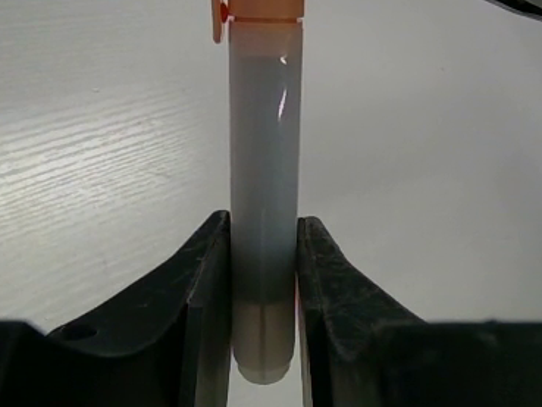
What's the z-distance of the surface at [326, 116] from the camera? 38.1 cm
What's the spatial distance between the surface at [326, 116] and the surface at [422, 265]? 11.7 cm
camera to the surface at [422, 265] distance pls 38.2 cm
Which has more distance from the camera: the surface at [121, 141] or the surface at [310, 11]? The surface at [310, 11]
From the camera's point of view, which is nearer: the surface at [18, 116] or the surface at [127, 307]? The surface at [127, 307]
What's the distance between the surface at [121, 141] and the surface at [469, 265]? 25.4 cm
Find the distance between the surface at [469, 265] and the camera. 40.6 cm
